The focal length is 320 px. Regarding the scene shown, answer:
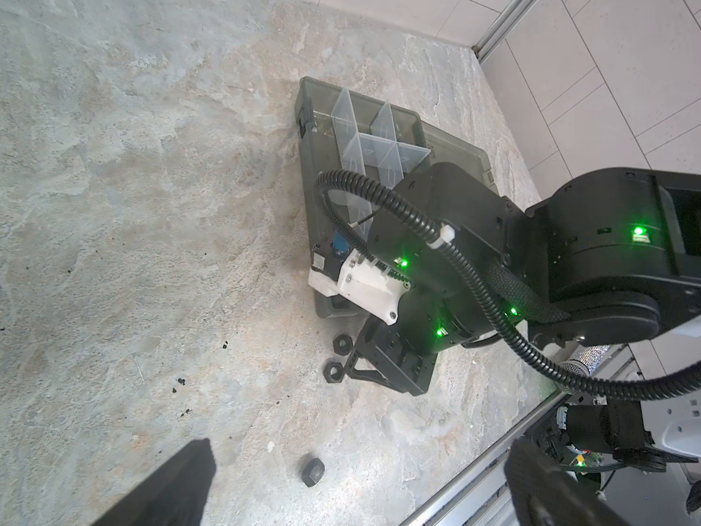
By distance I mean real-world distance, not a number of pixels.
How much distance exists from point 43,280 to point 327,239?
24.1 cm

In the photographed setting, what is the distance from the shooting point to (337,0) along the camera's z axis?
0.602 meters

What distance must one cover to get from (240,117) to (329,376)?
0.324m

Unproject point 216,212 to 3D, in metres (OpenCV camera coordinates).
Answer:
(-0.150, -0.051, 0.361)

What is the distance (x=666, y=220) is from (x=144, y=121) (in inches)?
17.96

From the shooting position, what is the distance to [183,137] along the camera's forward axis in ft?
1.226

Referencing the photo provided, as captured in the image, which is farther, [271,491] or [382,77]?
[382,77]

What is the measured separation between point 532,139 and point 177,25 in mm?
762

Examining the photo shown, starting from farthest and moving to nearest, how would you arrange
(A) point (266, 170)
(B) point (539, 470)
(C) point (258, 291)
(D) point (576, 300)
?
(A) point (266, 170) > (C) point (258, 291) > (D) point (576, 300) > (B) point (539, 470)

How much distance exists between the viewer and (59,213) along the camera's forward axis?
297 millimetres

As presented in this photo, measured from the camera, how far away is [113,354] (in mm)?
278

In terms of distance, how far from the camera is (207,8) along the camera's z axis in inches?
17.86

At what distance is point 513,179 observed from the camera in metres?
0.680

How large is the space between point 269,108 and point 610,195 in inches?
16.03

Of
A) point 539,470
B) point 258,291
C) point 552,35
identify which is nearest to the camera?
point 539,470

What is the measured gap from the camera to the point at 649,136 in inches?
23.53

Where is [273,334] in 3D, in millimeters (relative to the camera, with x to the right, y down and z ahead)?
(-83, 73, 343)

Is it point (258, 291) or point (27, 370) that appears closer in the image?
point (27, 370)

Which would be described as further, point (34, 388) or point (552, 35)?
point (552, 35)

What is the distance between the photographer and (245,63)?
450mm

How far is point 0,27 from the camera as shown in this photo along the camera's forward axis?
0.329m

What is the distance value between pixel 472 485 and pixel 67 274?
491 millimetres

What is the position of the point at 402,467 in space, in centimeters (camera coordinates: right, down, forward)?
(6.1, 22.2, 35.5)
